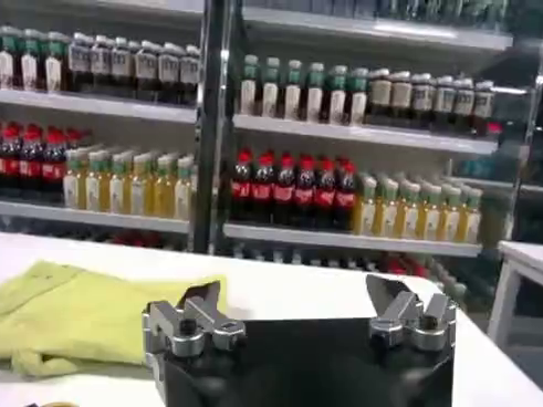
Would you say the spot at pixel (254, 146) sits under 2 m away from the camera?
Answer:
yes
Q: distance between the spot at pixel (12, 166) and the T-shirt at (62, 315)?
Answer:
Roughly 1.03 m in a straight line.
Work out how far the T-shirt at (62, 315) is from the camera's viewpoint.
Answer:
Estimated at 0.41 m.
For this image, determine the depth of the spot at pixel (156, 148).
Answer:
1.50 m or so.
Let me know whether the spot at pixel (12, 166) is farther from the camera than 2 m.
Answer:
no
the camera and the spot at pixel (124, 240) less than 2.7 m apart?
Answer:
yes
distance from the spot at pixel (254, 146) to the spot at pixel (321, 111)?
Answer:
Looks like 0.34 m.
